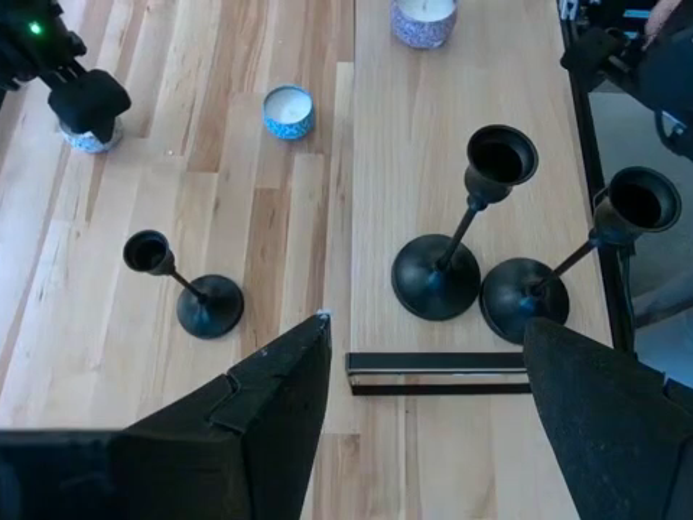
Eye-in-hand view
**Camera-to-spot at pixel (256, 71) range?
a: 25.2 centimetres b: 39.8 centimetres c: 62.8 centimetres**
c: 62.8 centimetres

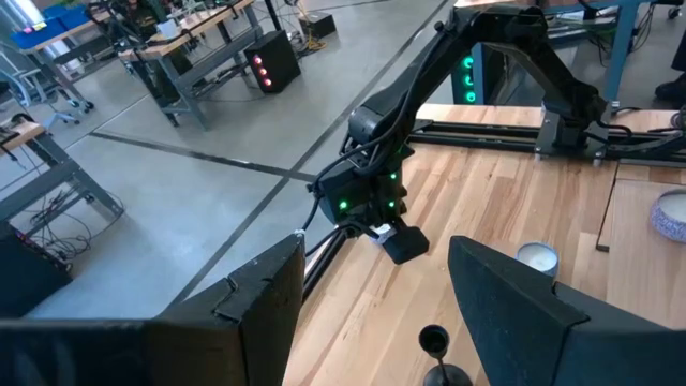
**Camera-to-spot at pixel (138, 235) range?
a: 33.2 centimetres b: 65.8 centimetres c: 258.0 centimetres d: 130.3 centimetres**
c: 258.0 centimetres

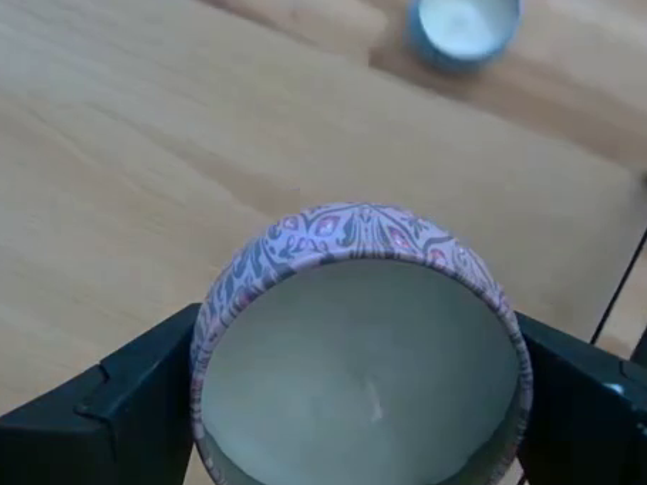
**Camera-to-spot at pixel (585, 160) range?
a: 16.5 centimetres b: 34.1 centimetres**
a: 16.5 centimetres

